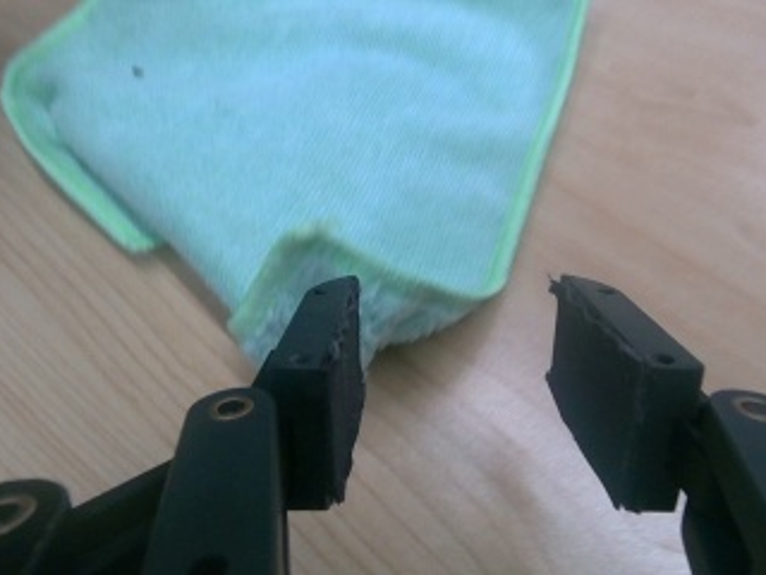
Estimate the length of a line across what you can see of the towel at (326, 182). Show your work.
True span ≈ 19.1 cm
Opposite edges: (58, 182), (535, 182)
Apparent span = 535 − 58 = 477 px
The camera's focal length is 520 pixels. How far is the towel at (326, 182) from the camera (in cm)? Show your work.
Depth = focal length × true span ÷ apparent span = 520 × 19.1 ÷ 477 = 20.8 cm
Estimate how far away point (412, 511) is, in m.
0.145
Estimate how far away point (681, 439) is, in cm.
7.2
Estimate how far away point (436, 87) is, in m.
0.223
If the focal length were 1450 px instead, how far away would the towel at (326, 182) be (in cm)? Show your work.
Depth = focal length × true span ÷ apparent span = 1450 × 19.1 ÷ 477 = 58.1 cm
